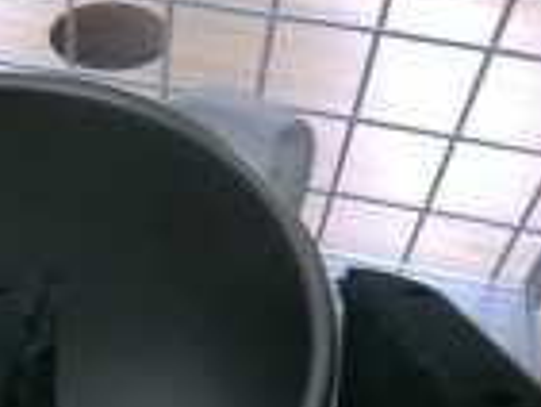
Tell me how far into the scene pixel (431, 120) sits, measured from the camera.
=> 12.5 inches
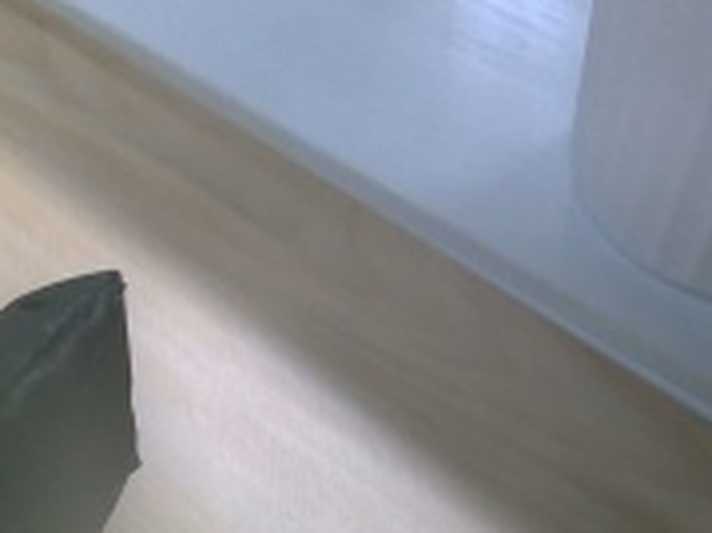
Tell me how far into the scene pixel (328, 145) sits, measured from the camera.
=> 9.2 inches
